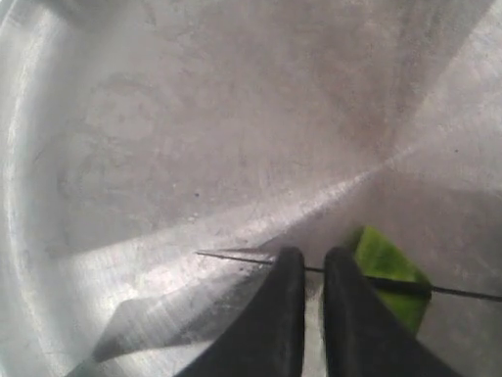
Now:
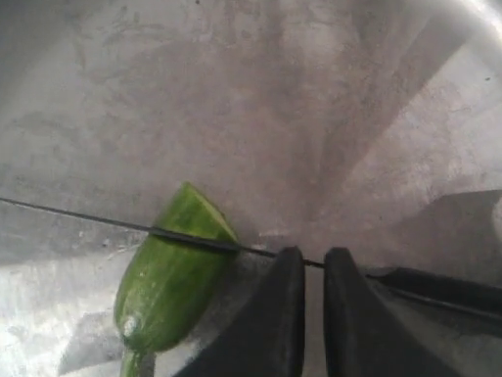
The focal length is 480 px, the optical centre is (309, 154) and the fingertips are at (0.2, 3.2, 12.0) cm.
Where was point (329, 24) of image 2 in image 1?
out of view
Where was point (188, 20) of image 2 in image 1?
out of view
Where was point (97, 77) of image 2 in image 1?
[169, 35]
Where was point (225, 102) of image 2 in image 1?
[292, 48]
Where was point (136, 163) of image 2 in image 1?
[215, 114]
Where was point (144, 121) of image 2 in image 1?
[217, 74]
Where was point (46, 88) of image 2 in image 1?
[122, 49]
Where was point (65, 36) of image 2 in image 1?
out of view
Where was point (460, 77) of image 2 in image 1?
out of view
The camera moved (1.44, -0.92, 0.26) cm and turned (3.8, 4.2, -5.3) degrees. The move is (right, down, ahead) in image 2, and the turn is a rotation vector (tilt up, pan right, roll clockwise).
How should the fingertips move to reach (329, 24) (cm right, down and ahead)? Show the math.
Same point in image 1: out of view, so can't triangulate
Estimated depth ≈ 19.5 cm
Right of the camera = (x − centre x) × depth ÷ focal length = (329 − 309) × 19.5 ÷ 480 = 0.8 cm
Down from the camera = (y − centre y) × depth ÷ focal length = (24 − 154) × 19.5 ÷ 480 = -5.3 cm
Offset = (right, down, depth) − fingertips = (0.8, -5.3, 19.5) − (0.2, 3.2, 12.0) = (0.6, -8.5, 7.5) cm
Between the fingers? no
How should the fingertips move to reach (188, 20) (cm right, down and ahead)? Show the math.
Same point in image 1: out of view, so can't triangulate
Estimated depth ≈ 18.0 cm
Right of the camera = (x − centre x) × depth ÷ focal length = (188 − 309) × 18.0 ÷ 480 = -4.5 cm
Down from the camera = (y − centre y) × depth ÷ focal length = (20 − 154) × 18.0 ÷ 480 = -5.0 cm
Offset = (right, down, depth) − fingertips = (-4.5, -5.0, 18.0) − (0.2, 3.2, 12.0) = (-4.7, -8.2, 6.0) cm
Between the fingers? no
